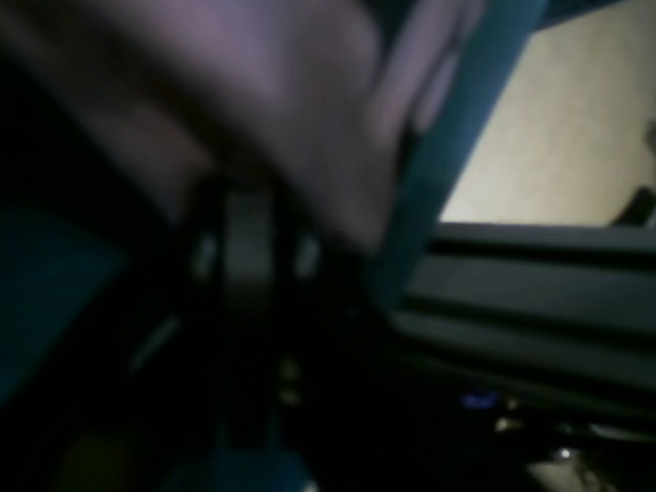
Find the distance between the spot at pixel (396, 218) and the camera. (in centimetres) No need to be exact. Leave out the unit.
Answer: 16
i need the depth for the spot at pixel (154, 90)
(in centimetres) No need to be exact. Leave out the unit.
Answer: 11
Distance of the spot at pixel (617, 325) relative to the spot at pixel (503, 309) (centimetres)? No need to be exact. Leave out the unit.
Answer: 4
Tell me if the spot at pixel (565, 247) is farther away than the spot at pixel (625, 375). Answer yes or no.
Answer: Yes
